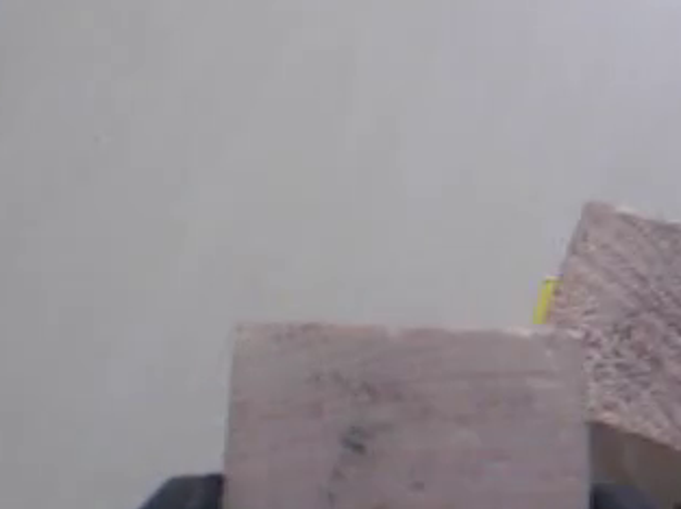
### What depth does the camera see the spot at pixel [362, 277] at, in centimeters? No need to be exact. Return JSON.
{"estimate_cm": 46}

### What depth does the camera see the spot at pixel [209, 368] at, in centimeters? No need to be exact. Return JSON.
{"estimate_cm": 45}

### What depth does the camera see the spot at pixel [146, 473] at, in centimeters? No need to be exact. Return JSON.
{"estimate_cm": 43}

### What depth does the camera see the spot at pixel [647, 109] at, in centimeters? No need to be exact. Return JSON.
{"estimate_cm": 47}

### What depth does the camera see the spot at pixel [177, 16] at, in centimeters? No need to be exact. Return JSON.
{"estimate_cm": 55}

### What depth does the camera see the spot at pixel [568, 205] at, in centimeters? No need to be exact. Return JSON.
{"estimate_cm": 45}

